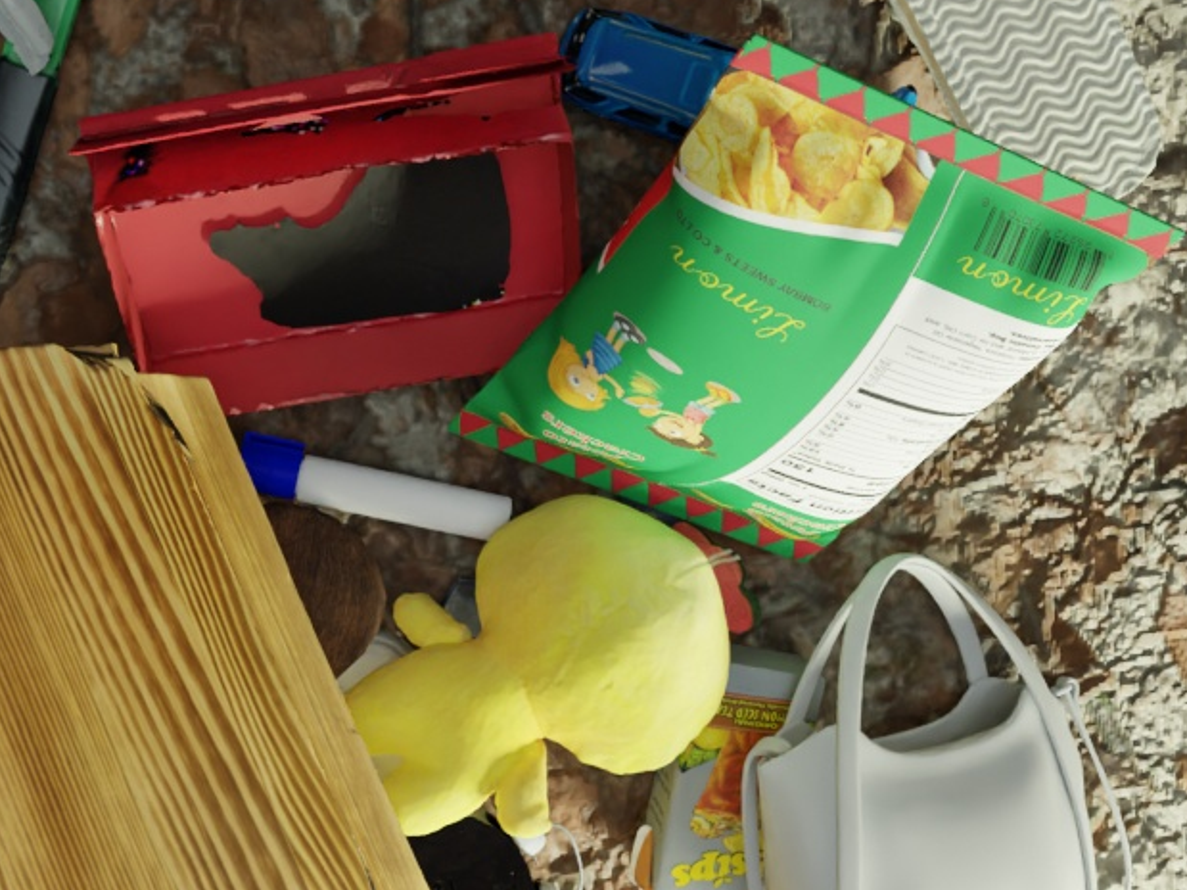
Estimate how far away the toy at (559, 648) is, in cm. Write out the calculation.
Edges: (377, 772), (713, 561)
Actual size: about 18.2 cm
Apparent size = sqrt((713 - 377)^2 + (772 - 561)^2) = 397 px
Focal length: about 1760 px
Depth = focal length * actual size / apparent size = 1760 * 18.2 / 397 = 80.7 cm
